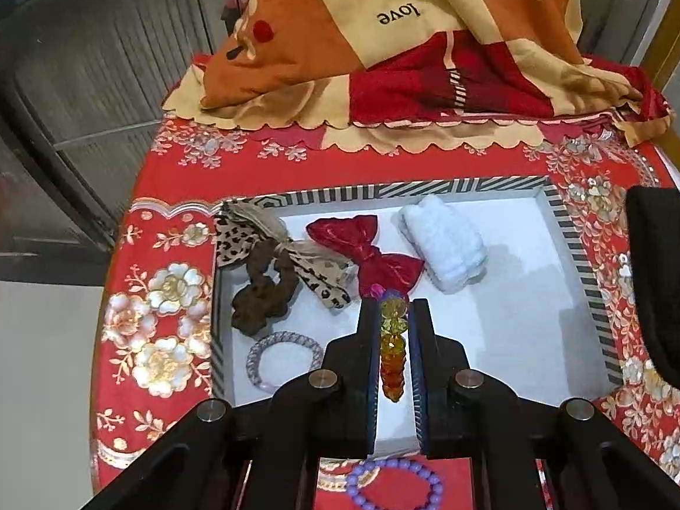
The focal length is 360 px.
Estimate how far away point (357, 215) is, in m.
0.341
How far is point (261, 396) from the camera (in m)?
0.257
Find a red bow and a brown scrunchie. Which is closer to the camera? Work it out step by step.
Red bow: at (349, 237), depth ≈ 31.3 cm
Brown scrunchie: at (264, 297), depth ≈ 28.1 cm
Comparison: 28.1 < 31.3
Closer: brown scrunchie
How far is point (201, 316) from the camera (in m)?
0.290
